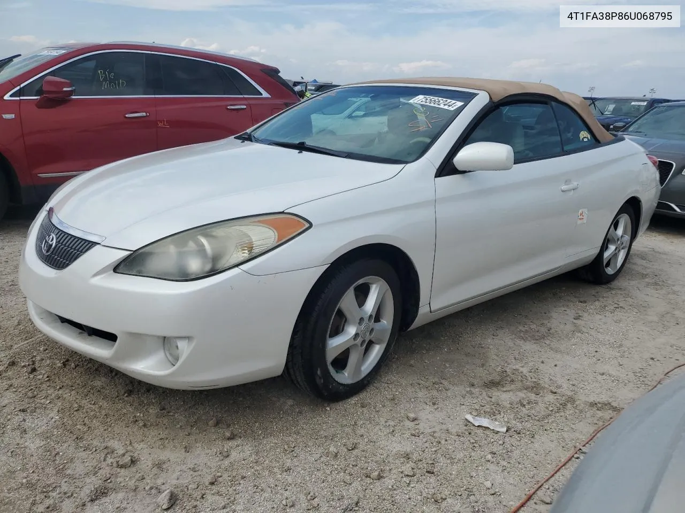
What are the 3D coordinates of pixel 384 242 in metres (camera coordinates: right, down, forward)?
(0.18, -0.06, 2.59)

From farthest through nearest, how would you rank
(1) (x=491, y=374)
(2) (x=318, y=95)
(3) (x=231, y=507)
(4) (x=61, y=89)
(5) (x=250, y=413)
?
(4) (x=61, y=89)
(2) (x=318, y=95)
(1) (x=491, y=374)
(5) (x=250, y=413)
(3) (x=231, y=507)

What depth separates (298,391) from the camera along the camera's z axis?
2.77 metres

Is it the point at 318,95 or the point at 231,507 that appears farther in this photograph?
the point at 318,95

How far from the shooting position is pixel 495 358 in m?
3.25

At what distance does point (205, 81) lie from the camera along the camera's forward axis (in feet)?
19.4

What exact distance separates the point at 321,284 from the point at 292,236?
0.81ft

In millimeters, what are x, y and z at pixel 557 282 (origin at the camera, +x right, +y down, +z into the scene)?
(1680, 202, 4633)

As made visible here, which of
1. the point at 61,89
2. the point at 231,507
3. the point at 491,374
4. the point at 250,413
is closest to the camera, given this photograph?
the point at 231,507

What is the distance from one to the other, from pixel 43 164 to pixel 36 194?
0.26 metres

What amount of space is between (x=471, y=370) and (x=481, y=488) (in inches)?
36.8

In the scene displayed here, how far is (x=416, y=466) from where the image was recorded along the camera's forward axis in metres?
2.30

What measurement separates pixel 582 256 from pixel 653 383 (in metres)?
1.17

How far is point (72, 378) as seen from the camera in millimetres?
2715

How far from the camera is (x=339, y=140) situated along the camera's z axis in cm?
322

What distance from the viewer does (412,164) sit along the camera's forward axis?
9.32 ft

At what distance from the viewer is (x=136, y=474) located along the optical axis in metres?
2.16

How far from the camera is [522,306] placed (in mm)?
4062

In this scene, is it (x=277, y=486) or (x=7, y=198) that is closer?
(x=277, y=486)

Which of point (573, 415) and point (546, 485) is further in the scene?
point (573, 415)

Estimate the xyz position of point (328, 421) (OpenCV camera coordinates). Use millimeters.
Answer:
(-59, 711, 2551)

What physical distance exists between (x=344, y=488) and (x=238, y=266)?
2.94 ft

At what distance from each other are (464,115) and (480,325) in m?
1.31
